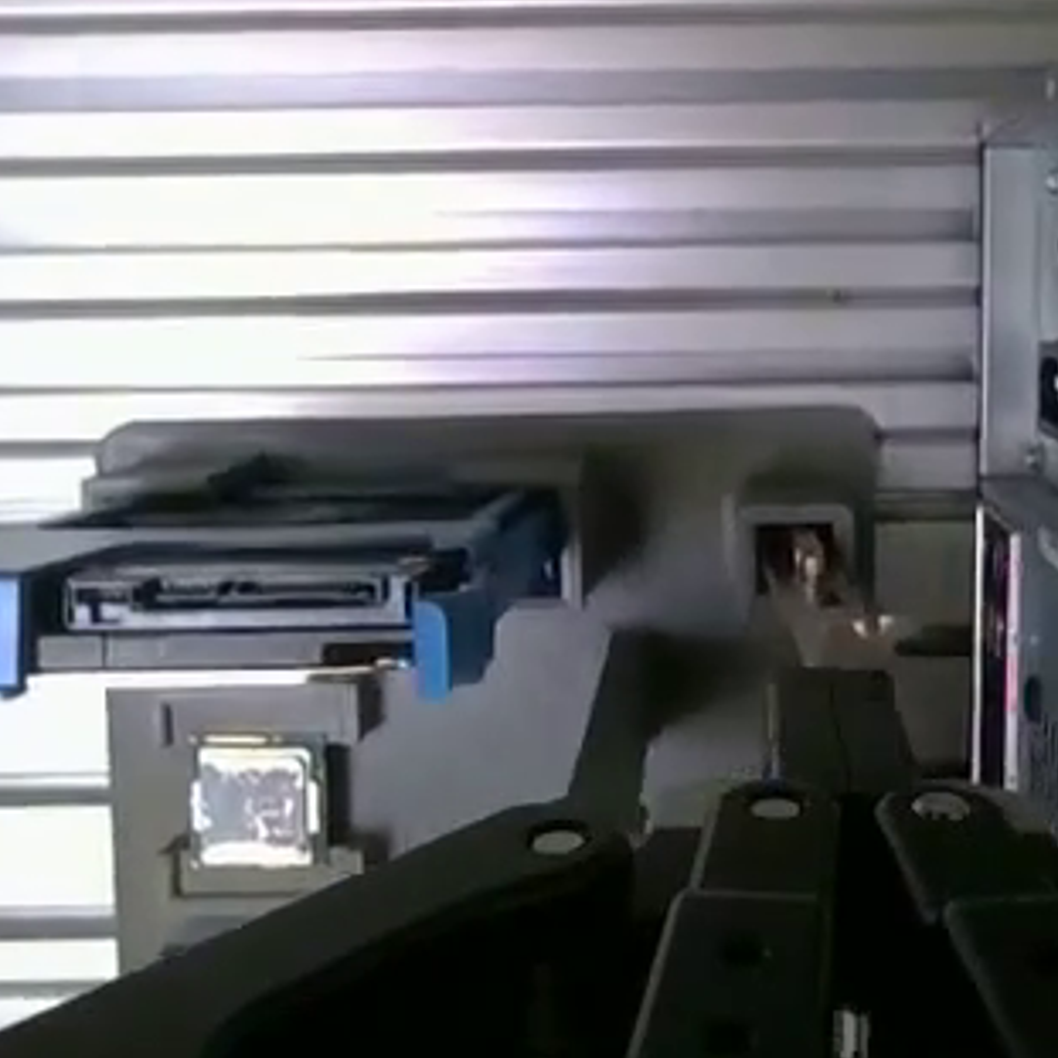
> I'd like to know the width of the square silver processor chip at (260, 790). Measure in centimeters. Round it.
3 centimeters
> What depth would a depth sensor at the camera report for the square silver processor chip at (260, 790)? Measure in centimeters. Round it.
36 centimeters
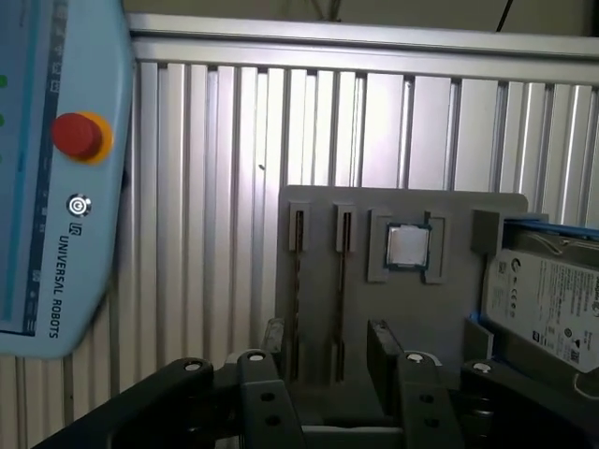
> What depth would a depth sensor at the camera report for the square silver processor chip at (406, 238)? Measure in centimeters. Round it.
29 centimeters
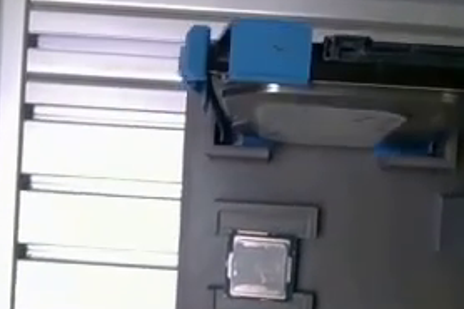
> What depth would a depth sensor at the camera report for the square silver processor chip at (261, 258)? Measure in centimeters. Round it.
35 centimeters
